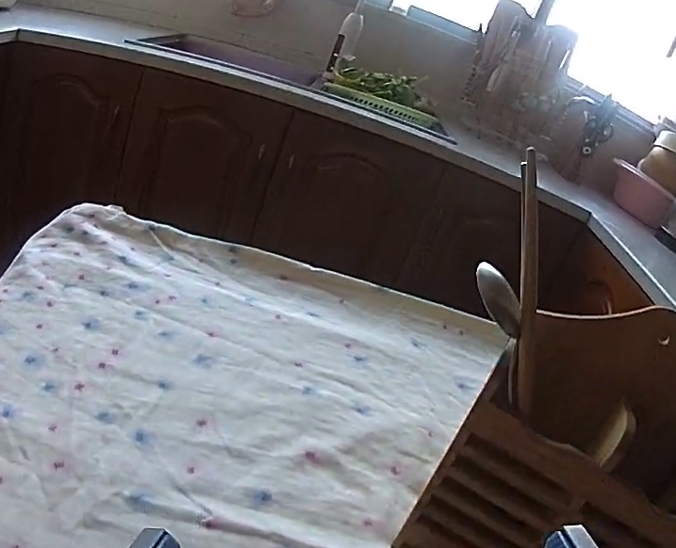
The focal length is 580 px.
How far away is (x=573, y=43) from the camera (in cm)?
155.0

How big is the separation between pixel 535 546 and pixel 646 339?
127 mm

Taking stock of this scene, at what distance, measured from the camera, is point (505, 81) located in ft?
5.001

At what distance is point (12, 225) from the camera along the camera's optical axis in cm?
136.0

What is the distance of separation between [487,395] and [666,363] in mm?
110

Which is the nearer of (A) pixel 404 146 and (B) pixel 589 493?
(B) pixel 589 493

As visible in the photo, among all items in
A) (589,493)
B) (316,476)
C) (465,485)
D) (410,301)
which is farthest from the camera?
(410,301)

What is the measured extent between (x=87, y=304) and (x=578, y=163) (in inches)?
60.37

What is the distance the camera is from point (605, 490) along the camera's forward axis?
244mm

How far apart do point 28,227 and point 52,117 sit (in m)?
0.303

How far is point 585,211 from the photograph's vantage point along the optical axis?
4.181ft

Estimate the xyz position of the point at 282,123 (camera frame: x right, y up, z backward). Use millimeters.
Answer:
(-121, 333, -1248)

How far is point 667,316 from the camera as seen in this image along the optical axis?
0.905ft

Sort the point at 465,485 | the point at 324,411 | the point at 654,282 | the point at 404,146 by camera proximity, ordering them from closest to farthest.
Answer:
the point at 465,485 → the point at 324,411 → the point at 654,282 → the point at 404,146

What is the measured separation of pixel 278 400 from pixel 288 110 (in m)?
0.956

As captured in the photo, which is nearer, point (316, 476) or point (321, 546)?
point (321, 546)

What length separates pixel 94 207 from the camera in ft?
1.725

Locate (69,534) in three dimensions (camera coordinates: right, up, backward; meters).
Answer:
(-0.134, -0.122, -0.243)

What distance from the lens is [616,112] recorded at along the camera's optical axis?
5.011ft

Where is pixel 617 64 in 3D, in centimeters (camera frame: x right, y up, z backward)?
(96.0, 78.2, -180.4)

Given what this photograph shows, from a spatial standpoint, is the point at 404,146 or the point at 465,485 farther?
the point at 404,146

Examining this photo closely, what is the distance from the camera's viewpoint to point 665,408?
28.1 centimetres

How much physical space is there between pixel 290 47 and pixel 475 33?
558 millimetres
